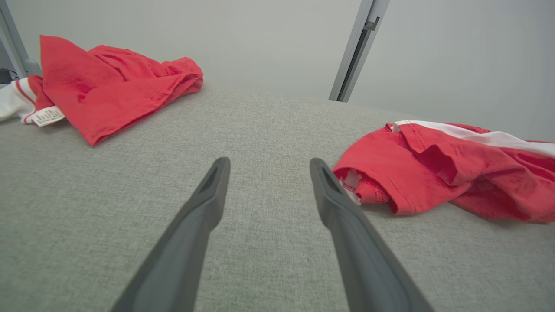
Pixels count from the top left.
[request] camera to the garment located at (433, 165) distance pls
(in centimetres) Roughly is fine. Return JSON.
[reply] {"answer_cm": 20}
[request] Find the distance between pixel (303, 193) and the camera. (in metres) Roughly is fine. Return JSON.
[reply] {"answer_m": 0.20}
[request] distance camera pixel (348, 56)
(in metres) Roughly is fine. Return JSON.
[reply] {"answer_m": 0.63}
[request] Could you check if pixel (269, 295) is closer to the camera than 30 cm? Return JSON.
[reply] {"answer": true}
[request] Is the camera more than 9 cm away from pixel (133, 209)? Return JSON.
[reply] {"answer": true}
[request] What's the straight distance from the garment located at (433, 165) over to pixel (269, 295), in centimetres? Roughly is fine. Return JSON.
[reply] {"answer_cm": 18}
